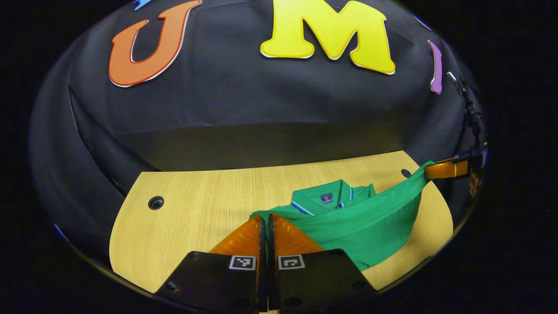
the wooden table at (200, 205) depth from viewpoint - 12 inches.
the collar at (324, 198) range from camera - 12 inches.
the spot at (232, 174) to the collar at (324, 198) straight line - 10 inches.
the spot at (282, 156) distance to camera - 13 inches.
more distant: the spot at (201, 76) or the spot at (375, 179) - The spot at (375, 179).
